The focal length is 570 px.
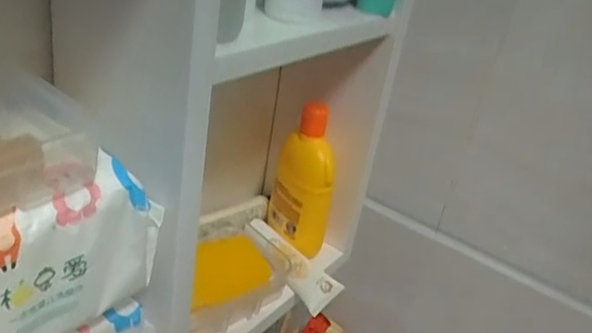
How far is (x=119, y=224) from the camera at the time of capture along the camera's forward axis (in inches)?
10.98

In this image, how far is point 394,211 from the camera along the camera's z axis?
0.605 m

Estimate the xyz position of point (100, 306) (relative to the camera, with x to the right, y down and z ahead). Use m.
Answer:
(-0.099, 0.071, 0.293)

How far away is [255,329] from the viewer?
45.3 cm

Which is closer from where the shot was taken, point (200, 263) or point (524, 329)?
point (200, 263)

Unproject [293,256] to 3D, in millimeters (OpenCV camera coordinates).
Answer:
(-2, 76, 485)

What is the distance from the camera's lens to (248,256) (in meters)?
0.465

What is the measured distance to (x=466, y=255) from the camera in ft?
1.900

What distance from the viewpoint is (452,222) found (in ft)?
1.855

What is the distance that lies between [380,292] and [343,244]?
8.9cm

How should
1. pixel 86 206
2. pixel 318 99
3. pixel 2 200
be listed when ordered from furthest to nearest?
pixel 318 99
pixel 86 206
pixel 2 200

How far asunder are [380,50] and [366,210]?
8.48 inches

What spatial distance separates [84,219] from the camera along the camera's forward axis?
261 millimetres

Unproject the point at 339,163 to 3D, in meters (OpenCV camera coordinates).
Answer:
(0.048, -0.003, 0.634)

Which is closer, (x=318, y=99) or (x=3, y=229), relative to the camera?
(x=3, y=229)

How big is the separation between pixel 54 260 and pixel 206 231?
0.241 meters

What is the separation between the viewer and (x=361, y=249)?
62.9 centimetres

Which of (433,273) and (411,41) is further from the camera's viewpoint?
(433,273)

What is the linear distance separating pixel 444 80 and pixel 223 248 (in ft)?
0.771

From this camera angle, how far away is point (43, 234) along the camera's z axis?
24.6 centimetres

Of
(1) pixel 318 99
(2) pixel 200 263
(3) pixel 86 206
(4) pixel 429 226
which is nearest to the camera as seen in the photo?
(3) pixel 86 206

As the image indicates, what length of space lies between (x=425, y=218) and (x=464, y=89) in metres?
0.163

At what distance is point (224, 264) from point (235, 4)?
222 mm
